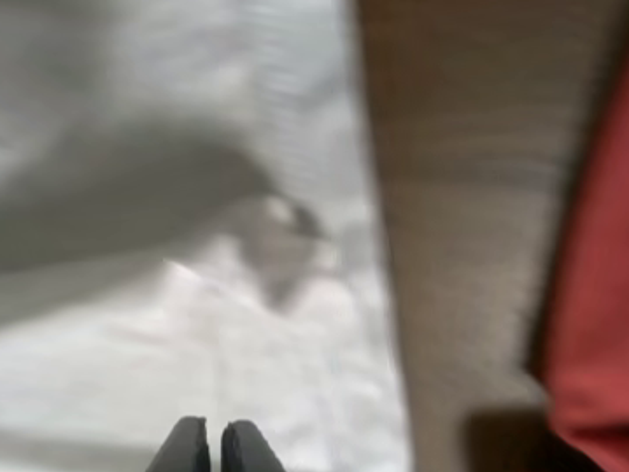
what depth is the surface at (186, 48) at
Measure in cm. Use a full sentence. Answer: The range from the camera to the surface at (186, 48) is 12.9 cm.
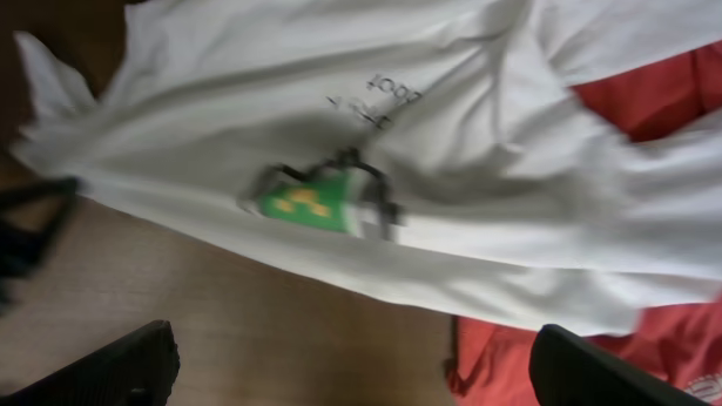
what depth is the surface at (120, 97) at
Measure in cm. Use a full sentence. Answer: The range from the camera to the surface at (120, 97) is 34.0 cm.
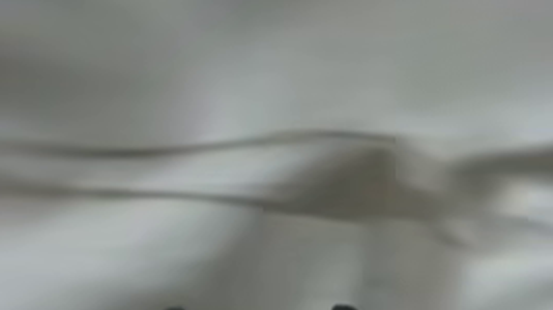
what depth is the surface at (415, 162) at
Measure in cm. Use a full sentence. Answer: The range from the camera to the surface at (415, 162) is 14.9 cm.
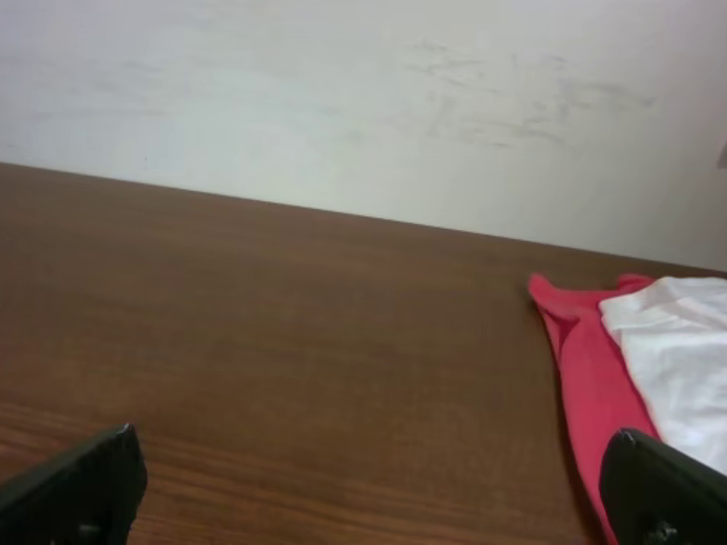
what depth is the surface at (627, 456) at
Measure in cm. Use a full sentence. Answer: The range from the camera to the surface at (627, 456) is 8.6 cm.
